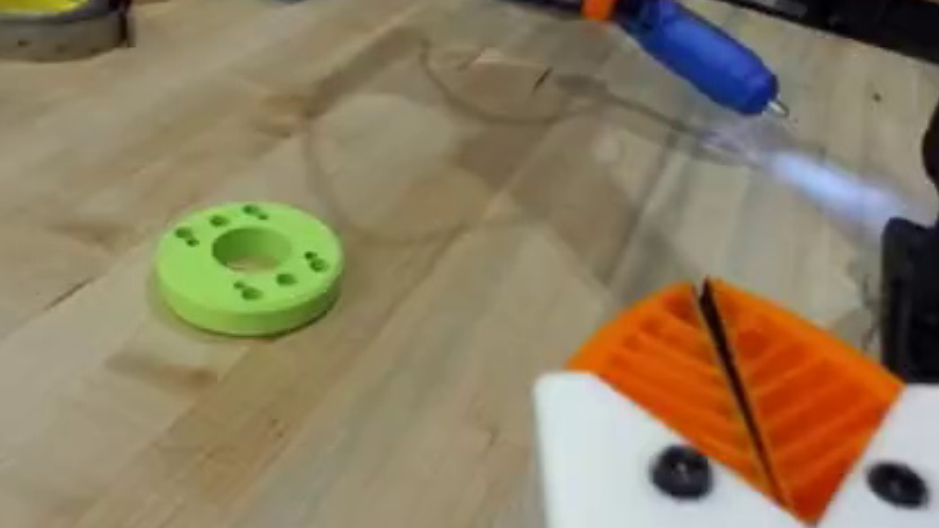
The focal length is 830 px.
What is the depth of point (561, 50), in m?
0.728
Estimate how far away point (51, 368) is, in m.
0.352
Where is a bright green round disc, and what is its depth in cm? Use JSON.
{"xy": [248, 257], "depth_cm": 42.2}
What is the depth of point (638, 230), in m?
0.518
